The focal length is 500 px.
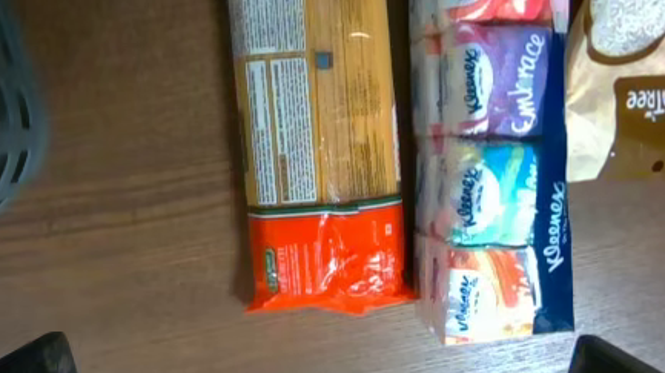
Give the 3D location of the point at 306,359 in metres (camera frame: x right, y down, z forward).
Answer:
(-0.016, 0.106, 0.307)

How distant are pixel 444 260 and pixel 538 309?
0.05 m

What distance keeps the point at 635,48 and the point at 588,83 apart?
0.04 metres

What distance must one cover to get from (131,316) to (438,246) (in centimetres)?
18.2

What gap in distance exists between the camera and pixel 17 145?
0.22 metres

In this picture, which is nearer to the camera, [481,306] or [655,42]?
[481,306]

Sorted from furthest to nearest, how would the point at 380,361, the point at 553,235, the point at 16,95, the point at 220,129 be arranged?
the point at 380,361 → the point at 220,129 → the point at 553,235 → the point at 16,95

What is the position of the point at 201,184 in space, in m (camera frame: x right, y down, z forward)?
(-0.076, -0.001, 0.288)

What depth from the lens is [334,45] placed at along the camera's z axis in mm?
256

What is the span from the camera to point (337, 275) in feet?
0.89

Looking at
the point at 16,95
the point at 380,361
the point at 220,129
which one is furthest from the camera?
the point at 380,361

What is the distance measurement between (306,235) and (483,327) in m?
0.10

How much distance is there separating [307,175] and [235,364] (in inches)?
5.09

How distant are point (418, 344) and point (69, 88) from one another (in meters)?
0.26

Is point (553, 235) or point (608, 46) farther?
point (608, 46)

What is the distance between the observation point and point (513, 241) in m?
0.25

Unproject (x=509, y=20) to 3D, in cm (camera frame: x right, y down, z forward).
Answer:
(8.3, -7.9, 23.5)

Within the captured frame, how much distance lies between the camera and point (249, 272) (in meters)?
0.30

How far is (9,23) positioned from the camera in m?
0.25

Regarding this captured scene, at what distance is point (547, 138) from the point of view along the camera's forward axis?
9.53 inches

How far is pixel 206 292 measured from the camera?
0.30 metres

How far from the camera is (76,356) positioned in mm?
292
